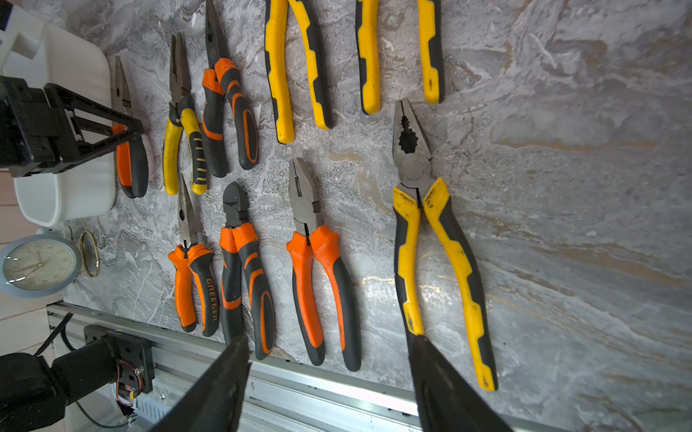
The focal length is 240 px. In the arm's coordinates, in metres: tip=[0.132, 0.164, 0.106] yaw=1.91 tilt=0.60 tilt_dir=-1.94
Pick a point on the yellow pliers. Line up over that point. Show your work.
Yellow pliers: pixel (181, 114)
Spot straight below the gripper: (391, 280)
Error right in the picture ≈ -0.225 m
Error up in the picture ≈ 0.132 m
Picture right, in the arm's axes = (cos(yaw), sin(yaw)) = (cos(1.91), sin(1.91)) = (-0.333, 0.943)
Picture up, in the arm's axes = (-sin(yaw), cos(yaw)) = (-0.943, -0.333)
Move = error right × picture right + error up × picture up = -0.225 × (-0.333, 0.943) + 0.132 × (-0.943, -0.333) = (-0.050, -0.256) m
Target = tip + move = (0.132, 0.164) + (-0.050, -0.256) = (0.082, -0.092) m
Distance to move = √((-0.050)² + (-0.256)²) = 0.261 m
Lined up to begin with (within 0.02 m)? 0.261 ≥ 0.02, so no
